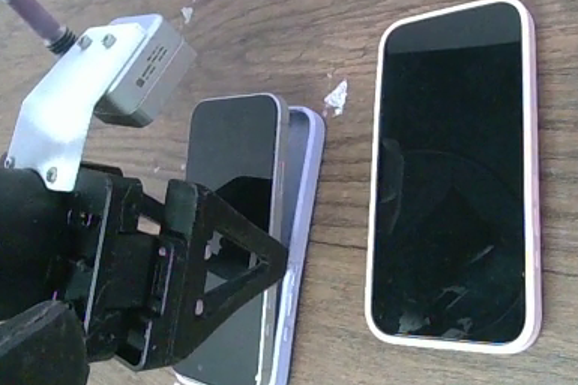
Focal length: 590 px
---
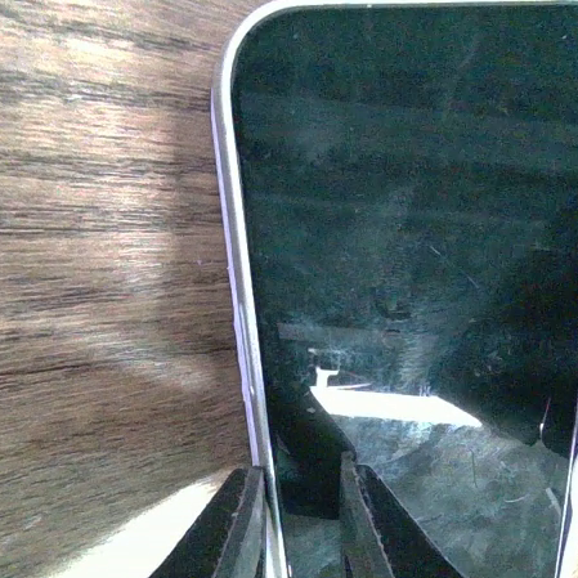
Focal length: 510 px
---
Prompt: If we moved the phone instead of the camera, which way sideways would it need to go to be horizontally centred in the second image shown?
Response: Left

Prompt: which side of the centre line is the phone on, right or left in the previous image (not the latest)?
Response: Right

